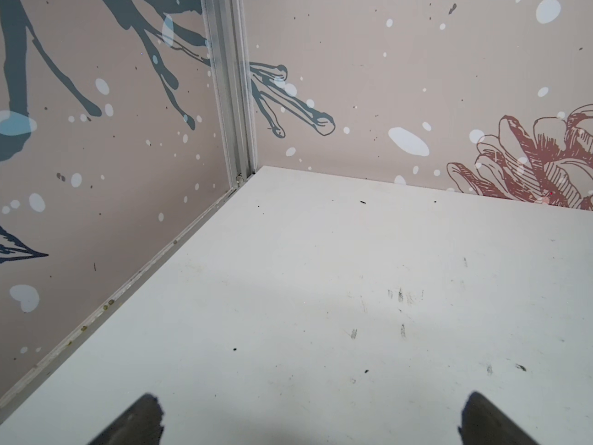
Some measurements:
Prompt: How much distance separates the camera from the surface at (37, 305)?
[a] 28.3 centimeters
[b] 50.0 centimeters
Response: [a] 28.3 centimeters

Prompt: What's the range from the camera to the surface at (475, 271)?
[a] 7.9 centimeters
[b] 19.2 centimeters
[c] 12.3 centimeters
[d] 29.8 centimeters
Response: [d] 29.8 centimeters

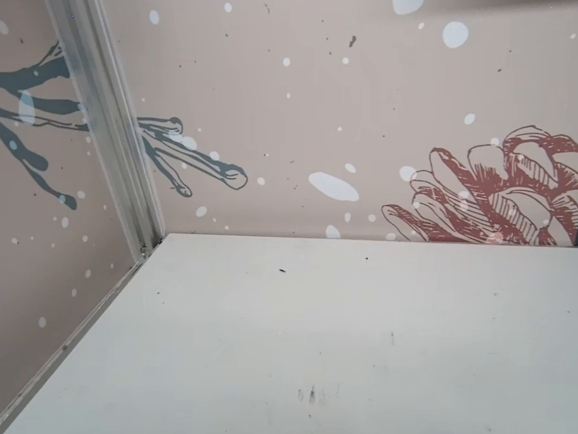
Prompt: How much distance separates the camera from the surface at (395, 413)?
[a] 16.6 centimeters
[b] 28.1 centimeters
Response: [b] 28.1 centimeters

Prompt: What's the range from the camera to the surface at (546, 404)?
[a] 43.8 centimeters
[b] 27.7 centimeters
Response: [b] 27.7 centimeters

